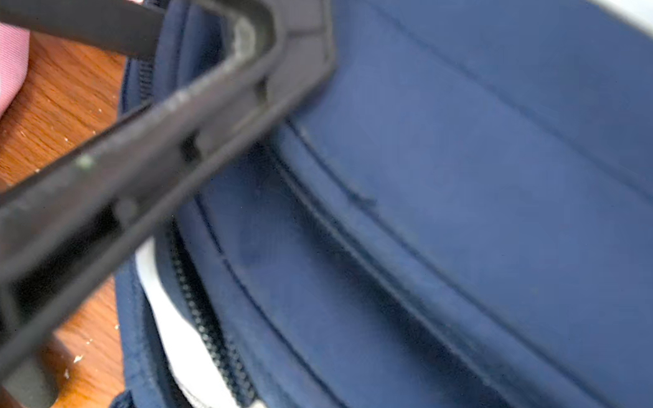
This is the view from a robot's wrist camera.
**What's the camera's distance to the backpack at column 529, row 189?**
8.1 centimeters.

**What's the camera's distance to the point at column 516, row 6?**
8.9 centimeters.

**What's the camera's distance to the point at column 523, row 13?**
8.9 centimeters.

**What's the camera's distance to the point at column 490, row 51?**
8.7 centimeters.

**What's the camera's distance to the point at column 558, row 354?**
7.6 centimeters.

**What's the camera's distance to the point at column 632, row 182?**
8.2 centimeters.

